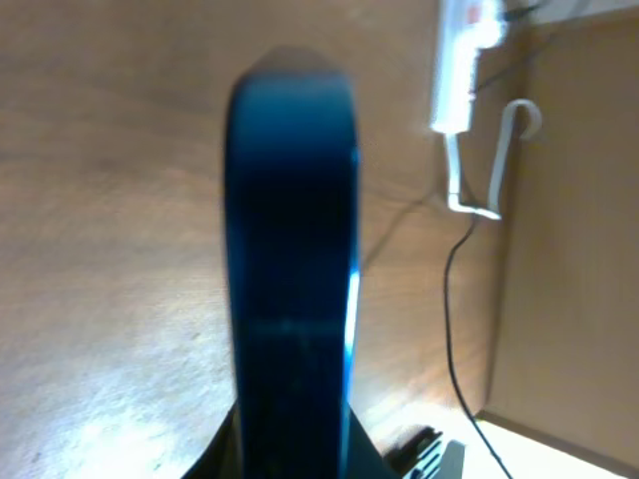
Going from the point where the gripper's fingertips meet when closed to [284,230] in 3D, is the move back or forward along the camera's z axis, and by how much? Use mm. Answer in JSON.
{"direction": "back", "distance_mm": 46}

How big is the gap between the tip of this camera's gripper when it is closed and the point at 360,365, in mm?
382

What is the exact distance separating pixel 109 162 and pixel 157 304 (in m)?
0.085

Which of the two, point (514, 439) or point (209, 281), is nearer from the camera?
point (209, 281)

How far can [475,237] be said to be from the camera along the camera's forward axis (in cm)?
72.4

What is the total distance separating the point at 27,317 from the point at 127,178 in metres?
0.083

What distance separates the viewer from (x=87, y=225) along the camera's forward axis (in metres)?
0.211

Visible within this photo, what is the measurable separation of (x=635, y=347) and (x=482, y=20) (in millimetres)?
638

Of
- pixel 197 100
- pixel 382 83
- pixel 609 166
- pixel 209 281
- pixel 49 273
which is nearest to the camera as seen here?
pixel 49 273

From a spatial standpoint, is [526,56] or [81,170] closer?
[81,170]

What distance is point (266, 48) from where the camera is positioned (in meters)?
0.298

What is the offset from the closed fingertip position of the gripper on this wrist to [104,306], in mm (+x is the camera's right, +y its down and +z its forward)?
(-109, 2, 129)

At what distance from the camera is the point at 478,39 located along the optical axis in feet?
1.665

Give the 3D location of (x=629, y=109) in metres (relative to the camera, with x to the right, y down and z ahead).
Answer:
(0.557, -0.234, 0.805)

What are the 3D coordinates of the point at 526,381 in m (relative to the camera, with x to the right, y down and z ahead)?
(0.413, 0.284, 0.885)

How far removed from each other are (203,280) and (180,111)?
105mm

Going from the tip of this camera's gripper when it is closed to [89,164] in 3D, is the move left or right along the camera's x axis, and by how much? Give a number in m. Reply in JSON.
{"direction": "left", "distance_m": 0.109}

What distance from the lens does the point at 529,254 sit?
2.917ft

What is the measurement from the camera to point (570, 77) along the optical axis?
2.824ft

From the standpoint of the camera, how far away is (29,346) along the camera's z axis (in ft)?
0.642

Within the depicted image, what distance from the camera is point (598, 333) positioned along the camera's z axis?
0.813m

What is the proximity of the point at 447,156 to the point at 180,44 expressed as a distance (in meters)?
0.412

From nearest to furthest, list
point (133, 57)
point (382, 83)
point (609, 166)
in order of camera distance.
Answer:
point (133, 57) < point (382, 83) < point (609, 166)

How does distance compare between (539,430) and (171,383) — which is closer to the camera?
(171,383)

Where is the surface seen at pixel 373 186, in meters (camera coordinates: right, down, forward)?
(0.053, -0.053, 0.437)

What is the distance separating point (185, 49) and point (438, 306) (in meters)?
0.499

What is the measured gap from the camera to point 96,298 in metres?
0.220
